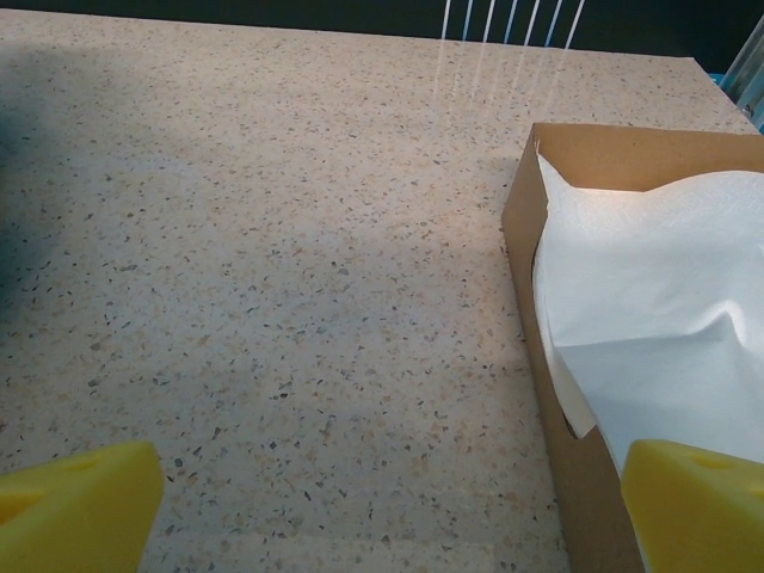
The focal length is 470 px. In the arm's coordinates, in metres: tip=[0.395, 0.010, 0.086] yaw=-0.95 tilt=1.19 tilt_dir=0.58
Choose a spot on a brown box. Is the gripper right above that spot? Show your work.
Brown box: pixel (595, 155)
Going straight down, the gripper lands at: (372, 555)
Gap right in the picture ~ 0.099 m
Gap up in the picture ~ 0.156 m
Picture right, in the arm's axes = (cos(yaw), sin(yaw)) = (cos(-0.95), sin(-0.95)) = (0.582, -0.813)
Picture up, in the arm's axes = (-sin(yaw), cos(yaw)) = (0.813, 0.582)
Move = gap right * picture right + gap up * picture up = 0.099 * (0.582, -0.813) + 0.156 * (0.813, 0.582) = (0.184, 0.010) m
Target = tip + move = (0.395, 0.010) + (0.184, 0.010) = (0.579, 0.020) m
Length of the move = sqrt(0.184**2 + 0.010**2) = 0.184 m
Lined up (within 0.02 m)? 0.184 >= 0.02, so no
